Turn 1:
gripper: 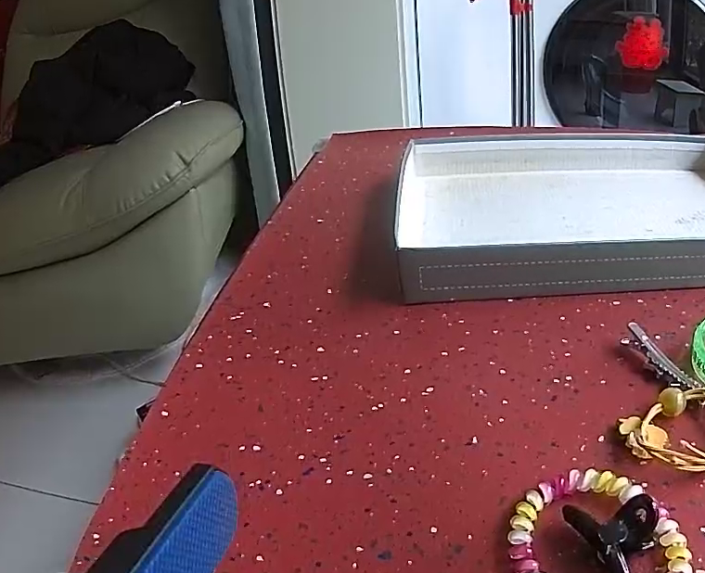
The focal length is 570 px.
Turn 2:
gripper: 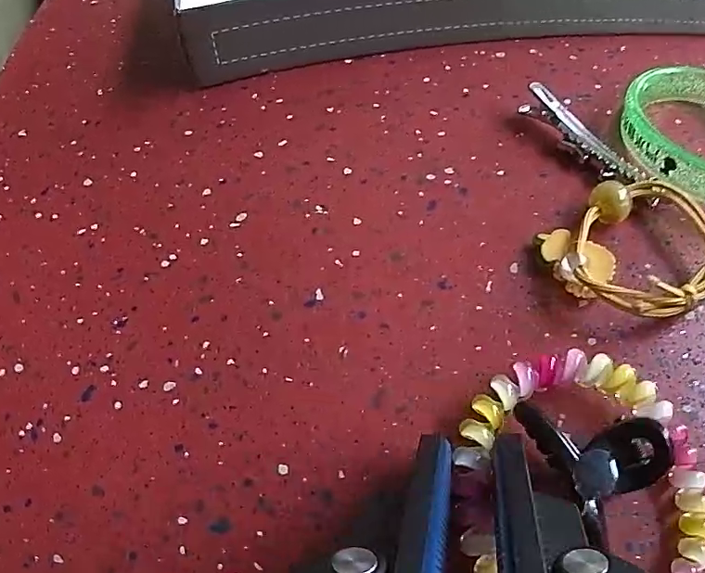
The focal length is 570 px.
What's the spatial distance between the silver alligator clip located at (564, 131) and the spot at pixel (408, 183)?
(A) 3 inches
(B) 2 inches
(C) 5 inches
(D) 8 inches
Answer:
(B)
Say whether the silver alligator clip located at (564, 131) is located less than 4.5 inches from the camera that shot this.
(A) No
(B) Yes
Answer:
(A)
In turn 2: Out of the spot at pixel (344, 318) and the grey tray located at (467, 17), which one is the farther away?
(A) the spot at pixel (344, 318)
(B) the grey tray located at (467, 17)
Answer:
(B)
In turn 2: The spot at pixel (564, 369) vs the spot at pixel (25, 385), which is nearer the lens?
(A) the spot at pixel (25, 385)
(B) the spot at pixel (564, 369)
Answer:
(B)
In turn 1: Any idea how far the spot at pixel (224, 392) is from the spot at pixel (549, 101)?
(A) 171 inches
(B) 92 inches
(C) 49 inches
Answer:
(C)
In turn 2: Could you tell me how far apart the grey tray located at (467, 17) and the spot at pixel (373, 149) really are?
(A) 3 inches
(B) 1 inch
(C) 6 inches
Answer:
(A)
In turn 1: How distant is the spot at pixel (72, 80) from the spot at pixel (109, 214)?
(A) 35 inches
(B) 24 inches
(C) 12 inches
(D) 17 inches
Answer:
(D)
